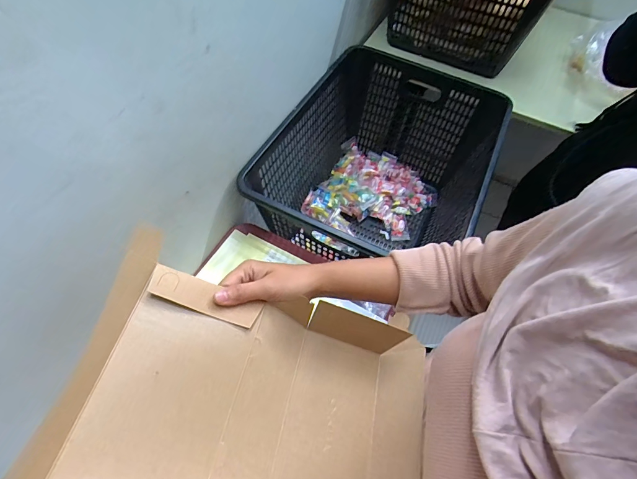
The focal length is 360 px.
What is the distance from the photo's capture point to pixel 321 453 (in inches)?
12.85

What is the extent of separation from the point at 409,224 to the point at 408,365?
2.243 ft

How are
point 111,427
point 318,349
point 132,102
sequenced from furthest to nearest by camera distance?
point 132,102, point 318,349, point 111,427

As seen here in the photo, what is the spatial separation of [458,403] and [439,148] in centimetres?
91.5

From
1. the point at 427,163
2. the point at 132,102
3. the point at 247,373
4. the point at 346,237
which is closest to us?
the point at 247,373

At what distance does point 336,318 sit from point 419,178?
848mm

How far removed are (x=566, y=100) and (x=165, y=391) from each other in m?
1.070

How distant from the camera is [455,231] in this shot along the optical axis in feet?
3.362

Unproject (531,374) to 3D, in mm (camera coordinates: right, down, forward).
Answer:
(136, 86, 226)

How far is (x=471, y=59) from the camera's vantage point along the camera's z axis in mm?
933

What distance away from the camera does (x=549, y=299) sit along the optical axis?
0.759ft

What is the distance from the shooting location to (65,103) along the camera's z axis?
0.339m

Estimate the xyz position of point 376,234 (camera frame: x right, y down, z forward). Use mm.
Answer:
(164, -15, 1004)

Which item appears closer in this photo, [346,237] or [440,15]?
[346,237]

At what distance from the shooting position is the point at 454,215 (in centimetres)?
105.6

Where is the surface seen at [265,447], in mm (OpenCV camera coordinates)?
(-46, 180, 312)

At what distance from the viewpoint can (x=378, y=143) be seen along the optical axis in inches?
43.47

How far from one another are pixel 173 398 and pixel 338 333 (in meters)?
0.163

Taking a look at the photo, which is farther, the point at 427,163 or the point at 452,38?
the point at 427,163

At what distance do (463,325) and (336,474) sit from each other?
178mm

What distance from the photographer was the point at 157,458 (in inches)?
11.10

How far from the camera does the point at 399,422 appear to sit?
36.0 cm

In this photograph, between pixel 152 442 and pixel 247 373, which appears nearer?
pixel 152 442
